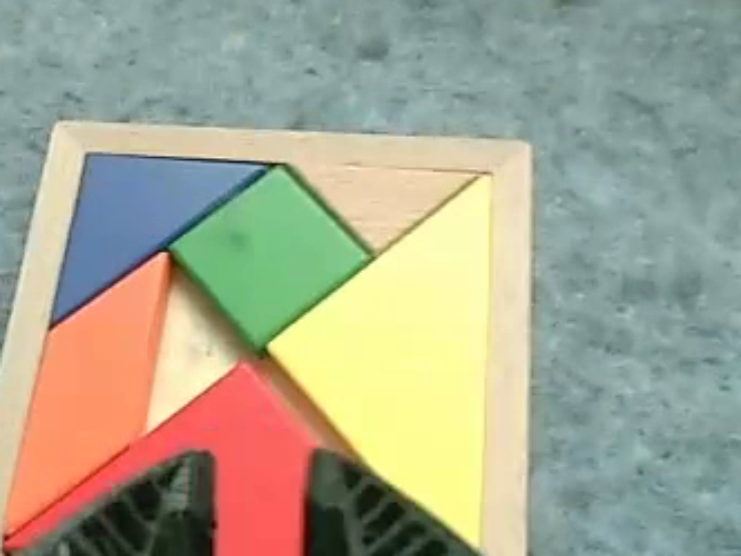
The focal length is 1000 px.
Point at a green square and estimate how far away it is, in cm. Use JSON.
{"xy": [271, 253], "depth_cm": 23.5}
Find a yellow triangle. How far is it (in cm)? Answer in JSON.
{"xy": [391, 353], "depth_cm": 22.2}
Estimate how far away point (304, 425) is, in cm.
22.2
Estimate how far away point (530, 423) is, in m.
0.222
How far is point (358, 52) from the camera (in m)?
0.269
